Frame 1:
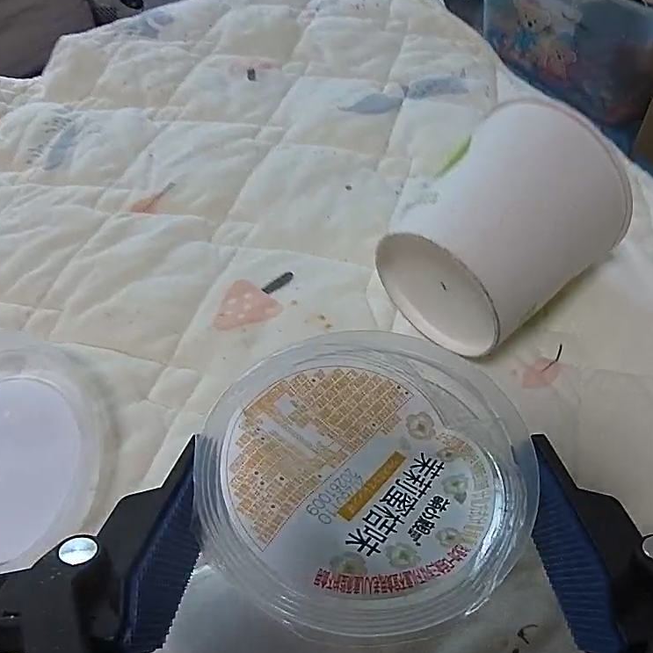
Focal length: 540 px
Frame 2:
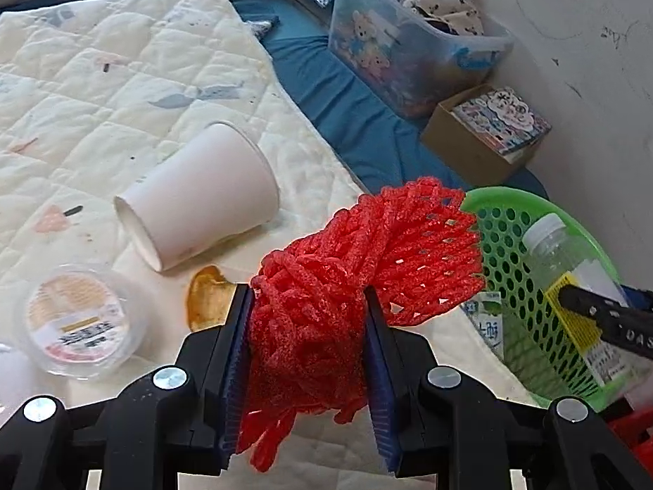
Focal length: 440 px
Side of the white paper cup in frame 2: left.
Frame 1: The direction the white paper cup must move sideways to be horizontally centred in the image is left.
